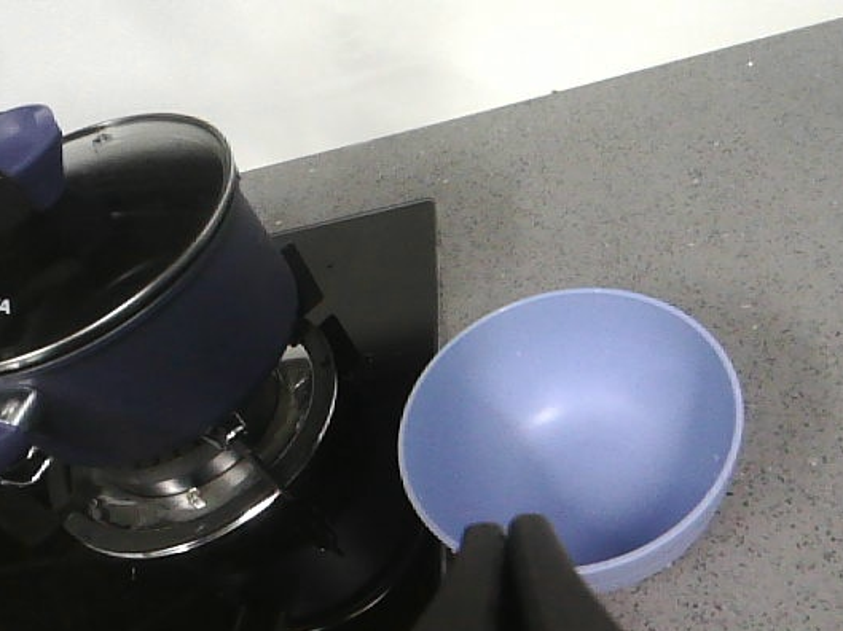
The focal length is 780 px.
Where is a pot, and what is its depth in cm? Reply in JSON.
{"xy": [147, 298], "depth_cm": 33.0}
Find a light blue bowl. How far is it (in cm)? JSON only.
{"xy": [584, 407], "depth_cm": 41.6}
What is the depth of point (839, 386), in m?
0.400
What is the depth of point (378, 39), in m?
0.589
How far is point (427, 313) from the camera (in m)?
0.503
